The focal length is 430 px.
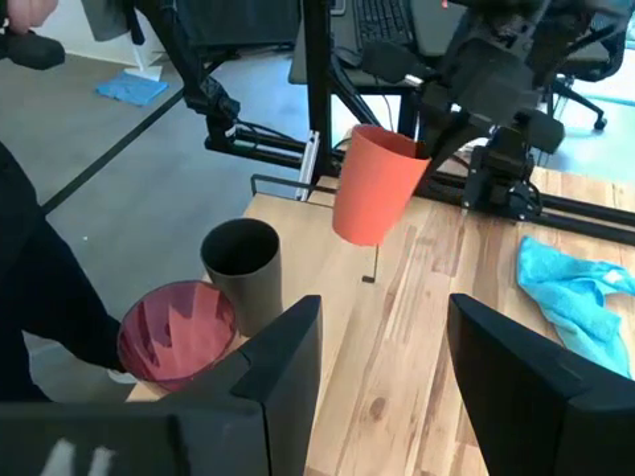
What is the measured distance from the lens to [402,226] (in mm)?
824

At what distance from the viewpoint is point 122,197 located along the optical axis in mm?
2207

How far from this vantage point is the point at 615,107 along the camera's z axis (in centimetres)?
280.6

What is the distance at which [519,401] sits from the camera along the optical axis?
6.7 cm

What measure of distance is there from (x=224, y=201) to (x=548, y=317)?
1.74 meters

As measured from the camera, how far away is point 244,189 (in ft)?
7.23

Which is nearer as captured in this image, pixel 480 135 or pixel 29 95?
pixel 480 135

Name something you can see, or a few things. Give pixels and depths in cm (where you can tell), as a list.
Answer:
- red-pink cup (176, 332): 35.6 cm
- black cup (242, 270)
- light-blue cloth (573, 298): 63.6 cm
- orange cup (375, 187): 38.5 cm

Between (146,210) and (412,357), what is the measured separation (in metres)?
1.80

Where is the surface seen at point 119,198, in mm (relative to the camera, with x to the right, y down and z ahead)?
(-977, -194, 2200)

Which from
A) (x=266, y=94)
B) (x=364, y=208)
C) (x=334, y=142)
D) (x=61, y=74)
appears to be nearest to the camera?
(x=364, y=208)

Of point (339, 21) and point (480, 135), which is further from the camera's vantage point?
point (339, 21)

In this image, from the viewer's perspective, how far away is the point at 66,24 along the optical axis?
3.14 metres

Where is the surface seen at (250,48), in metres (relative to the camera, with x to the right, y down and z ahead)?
(-0.489, -1.408, 3.216)

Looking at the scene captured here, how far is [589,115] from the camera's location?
2748mm

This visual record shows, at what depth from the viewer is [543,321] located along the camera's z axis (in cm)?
66.8

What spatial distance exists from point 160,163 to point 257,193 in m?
1.89
